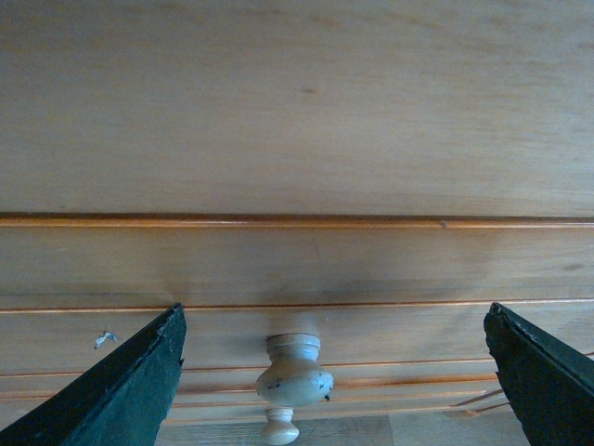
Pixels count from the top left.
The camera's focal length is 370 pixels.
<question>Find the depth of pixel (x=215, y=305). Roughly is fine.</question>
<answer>About 10cm from the camera.</answer>
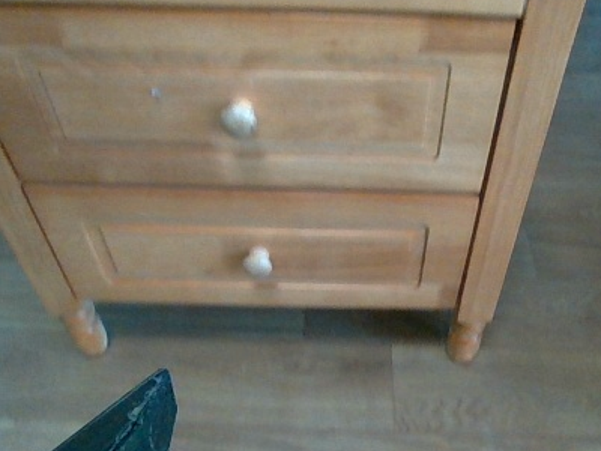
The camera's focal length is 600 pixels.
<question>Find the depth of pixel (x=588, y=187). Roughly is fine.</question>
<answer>About 86cm from the camera.</answer>
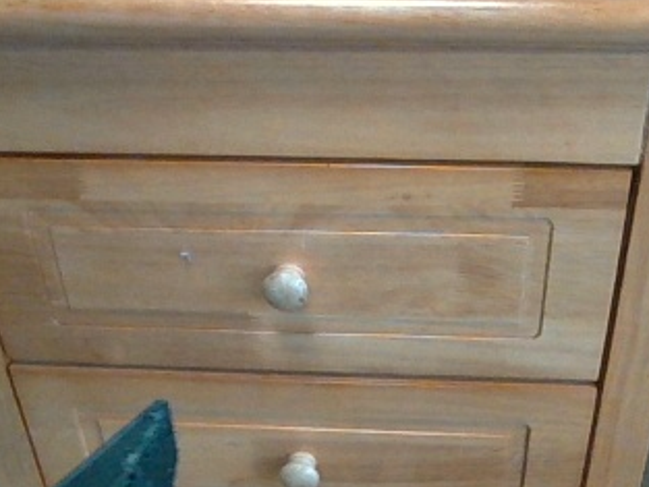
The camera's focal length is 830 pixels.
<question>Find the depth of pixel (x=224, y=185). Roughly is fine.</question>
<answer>About 45cm from the camera.</answer>
